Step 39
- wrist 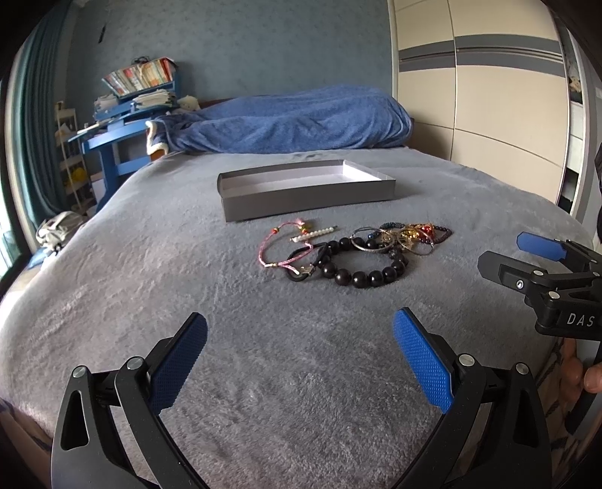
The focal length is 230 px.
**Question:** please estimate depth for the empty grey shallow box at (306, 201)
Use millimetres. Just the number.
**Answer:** 332

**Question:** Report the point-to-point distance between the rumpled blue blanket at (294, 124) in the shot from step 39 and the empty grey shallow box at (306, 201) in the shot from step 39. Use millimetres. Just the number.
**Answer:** 877

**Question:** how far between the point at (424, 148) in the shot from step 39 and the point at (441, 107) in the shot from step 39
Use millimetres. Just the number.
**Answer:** 406

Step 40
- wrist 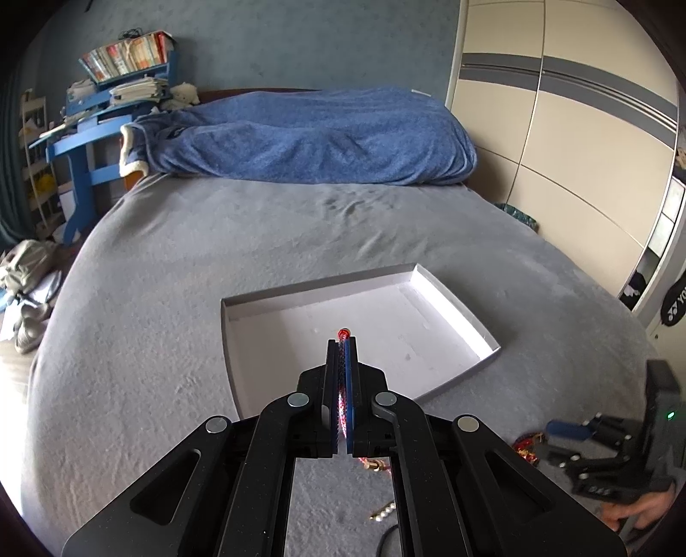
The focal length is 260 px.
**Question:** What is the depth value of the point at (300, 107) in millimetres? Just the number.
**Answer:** 908

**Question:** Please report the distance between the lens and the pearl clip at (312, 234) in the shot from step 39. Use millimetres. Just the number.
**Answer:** 269

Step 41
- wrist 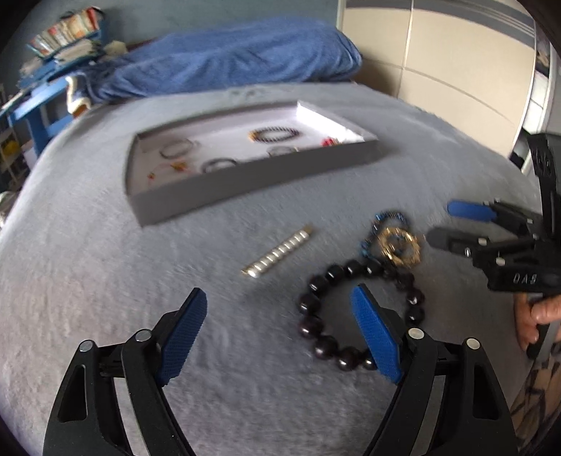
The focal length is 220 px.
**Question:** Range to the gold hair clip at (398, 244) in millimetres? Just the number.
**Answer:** 169

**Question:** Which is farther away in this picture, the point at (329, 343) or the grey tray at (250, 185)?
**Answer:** grey tray at (250, 185)

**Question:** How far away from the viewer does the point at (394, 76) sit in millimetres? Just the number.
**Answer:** 1175

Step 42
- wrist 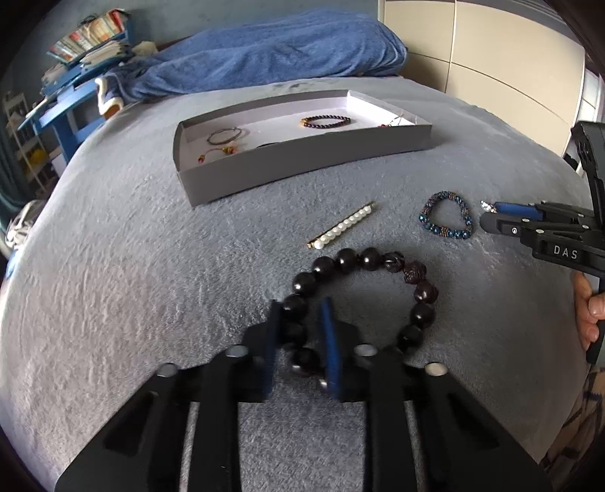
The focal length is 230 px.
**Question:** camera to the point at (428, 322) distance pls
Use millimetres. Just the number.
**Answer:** 105

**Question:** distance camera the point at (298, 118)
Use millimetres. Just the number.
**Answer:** 318

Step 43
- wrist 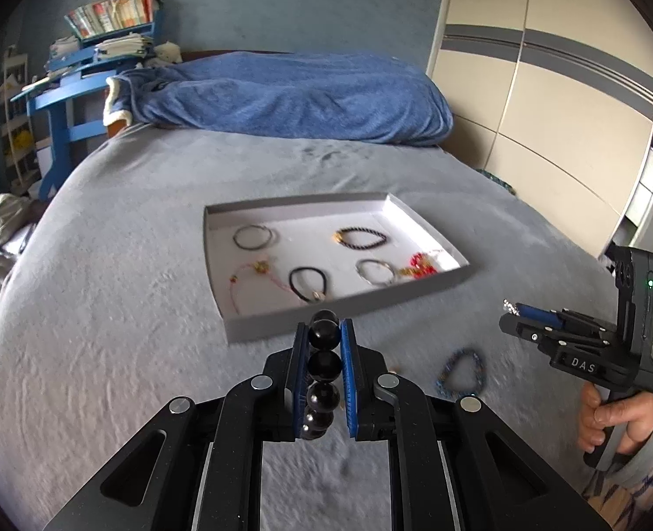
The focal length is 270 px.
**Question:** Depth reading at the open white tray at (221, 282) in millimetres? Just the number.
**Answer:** 262

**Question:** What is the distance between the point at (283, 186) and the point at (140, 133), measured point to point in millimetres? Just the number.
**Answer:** 570

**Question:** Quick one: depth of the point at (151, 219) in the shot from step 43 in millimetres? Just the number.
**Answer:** 334

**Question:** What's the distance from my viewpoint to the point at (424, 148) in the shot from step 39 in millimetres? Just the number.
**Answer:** 1604

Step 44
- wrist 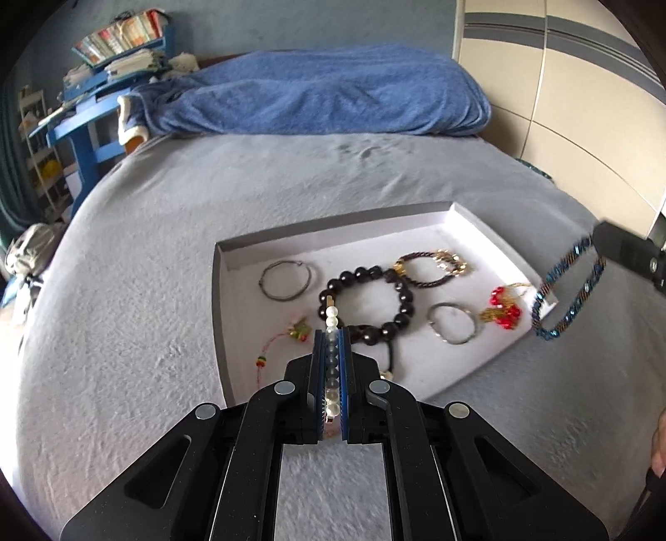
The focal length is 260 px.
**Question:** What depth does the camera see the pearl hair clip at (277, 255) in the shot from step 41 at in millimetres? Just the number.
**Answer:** 159

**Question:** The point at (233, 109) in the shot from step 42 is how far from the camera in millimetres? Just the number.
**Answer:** 290

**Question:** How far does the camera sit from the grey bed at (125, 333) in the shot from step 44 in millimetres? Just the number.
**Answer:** 178

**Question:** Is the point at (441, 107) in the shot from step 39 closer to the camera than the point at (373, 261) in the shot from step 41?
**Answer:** No

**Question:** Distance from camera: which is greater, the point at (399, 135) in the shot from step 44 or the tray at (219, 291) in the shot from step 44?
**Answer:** point at (399, 135) in the shot from step 44

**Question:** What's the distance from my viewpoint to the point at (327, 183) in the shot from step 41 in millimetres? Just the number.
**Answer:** 232

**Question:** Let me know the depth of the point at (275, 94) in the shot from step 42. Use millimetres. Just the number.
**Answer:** 472

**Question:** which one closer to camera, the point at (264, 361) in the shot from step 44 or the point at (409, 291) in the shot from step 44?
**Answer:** point at (264, 361) in the shot from step 44

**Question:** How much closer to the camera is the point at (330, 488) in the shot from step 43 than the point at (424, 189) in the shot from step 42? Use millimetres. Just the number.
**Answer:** 59

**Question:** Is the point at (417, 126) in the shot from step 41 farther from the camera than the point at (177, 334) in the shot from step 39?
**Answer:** Yes

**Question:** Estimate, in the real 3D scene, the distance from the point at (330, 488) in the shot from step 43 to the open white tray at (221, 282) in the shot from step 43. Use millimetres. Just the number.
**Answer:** 215

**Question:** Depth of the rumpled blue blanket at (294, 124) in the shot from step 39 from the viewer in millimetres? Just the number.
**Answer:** 1021

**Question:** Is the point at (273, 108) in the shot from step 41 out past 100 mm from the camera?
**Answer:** Yes

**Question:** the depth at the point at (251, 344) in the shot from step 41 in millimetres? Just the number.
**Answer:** 113

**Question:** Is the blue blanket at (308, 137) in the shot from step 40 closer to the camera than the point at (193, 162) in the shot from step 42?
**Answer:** No

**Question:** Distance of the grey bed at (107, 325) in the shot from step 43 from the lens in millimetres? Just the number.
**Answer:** 190

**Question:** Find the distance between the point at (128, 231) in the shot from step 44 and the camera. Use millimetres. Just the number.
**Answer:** 290

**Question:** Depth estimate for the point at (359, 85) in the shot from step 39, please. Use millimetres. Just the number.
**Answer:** 1188

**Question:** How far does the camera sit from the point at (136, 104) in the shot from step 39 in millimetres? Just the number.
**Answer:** 914

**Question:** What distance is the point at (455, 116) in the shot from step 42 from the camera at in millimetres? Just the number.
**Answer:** 417

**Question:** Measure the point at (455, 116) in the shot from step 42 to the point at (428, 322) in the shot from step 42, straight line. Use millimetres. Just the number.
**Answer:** 577

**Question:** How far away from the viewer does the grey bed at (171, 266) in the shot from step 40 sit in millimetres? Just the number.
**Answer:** 378

